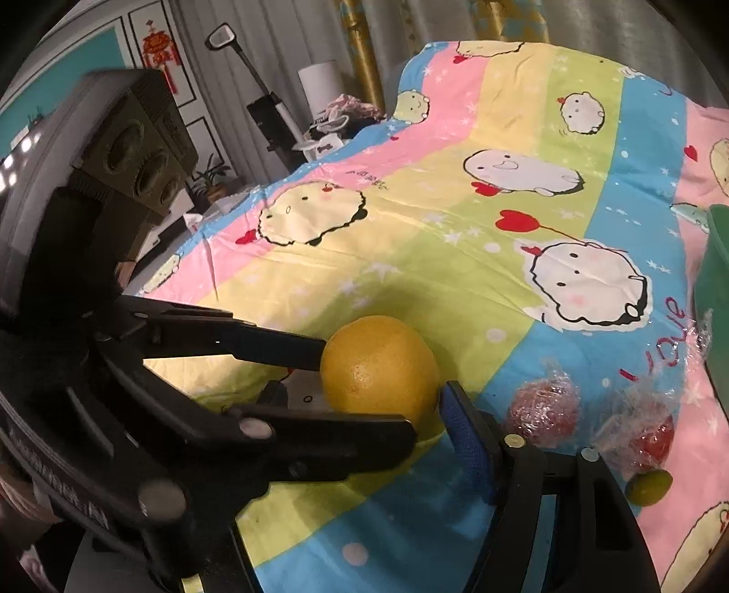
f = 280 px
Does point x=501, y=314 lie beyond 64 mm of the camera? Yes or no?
Yes.

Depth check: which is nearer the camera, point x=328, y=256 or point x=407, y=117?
point x=328, y=256

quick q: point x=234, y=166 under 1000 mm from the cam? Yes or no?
No.

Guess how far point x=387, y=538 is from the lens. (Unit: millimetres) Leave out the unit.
90

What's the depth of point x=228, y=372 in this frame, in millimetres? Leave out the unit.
181

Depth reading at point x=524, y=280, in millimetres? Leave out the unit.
170

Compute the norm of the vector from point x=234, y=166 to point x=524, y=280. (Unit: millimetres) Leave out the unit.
2431

